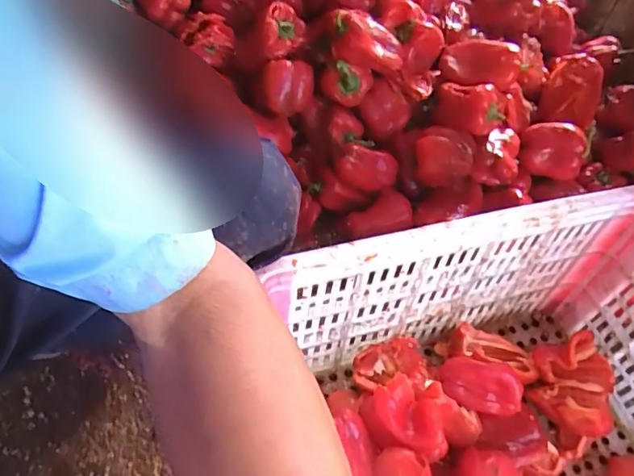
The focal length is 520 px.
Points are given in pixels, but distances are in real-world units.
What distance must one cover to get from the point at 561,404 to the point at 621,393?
0.11 m

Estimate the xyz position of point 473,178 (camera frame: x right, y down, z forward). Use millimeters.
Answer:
(268, -102, 889)

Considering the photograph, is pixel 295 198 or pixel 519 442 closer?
pixel 295 198

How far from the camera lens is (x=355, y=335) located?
0.67 m

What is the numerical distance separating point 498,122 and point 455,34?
0.35m

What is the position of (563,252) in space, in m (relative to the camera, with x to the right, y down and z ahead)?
(0.315, 0.019, 0.661)

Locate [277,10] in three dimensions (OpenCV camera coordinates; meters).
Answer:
(-0.075, -0.437, 0.996)

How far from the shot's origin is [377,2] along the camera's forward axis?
1071 millimetres

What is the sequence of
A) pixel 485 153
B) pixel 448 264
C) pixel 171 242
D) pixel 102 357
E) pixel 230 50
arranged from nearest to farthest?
pixel 171 242 < pixel 448 264 < pixel 102 357 < pixel 485 153 < pixel 230 50

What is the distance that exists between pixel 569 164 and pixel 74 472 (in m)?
0.91

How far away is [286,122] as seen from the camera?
980mm

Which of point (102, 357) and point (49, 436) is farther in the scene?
point (102, 357)

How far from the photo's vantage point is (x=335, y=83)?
916 millimetres

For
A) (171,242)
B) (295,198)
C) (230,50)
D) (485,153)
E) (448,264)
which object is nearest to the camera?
(171,242)

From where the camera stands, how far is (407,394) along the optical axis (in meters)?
0.59

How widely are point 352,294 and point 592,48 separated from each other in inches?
43.20

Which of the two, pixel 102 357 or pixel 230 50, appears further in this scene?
pixel 230 50

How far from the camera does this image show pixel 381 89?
37.72 inches

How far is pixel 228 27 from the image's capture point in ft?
3.41

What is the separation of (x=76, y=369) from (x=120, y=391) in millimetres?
79

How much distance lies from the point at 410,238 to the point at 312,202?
1.282ft

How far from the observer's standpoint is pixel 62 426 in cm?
68.9

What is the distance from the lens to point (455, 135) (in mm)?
875
